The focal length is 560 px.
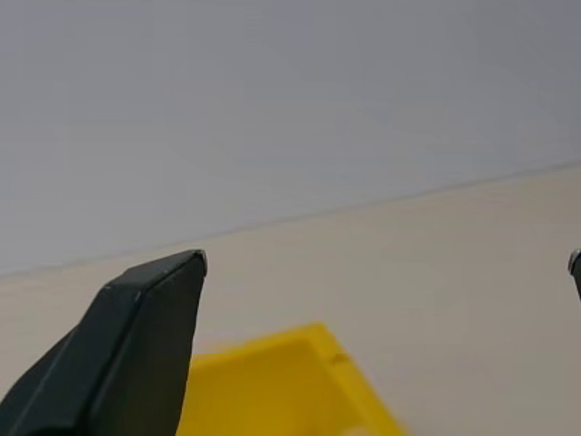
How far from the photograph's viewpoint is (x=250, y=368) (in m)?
0.249

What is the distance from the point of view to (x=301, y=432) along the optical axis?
0.260m

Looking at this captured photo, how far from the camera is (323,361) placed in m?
0.235

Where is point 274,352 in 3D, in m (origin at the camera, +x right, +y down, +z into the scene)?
(-0.007, 0.061, 0.250)

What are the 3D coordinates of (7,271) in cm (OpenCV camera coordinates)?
(-25.1, 4.9, 51.4)

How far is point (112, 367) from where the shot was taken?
6.5 cm

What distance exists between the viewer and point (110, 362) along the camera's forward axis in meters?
0.065

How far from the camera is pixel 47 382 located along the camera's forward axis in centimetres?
6.4

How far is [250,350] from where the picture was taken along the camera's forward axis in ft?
0.819

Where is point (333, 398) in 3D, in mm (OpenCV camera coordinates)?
(18, 75, 229)

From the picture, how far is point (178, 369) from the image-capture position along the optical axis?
0.087 m

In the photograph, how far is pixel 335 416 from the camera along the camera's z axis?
22.9 cm
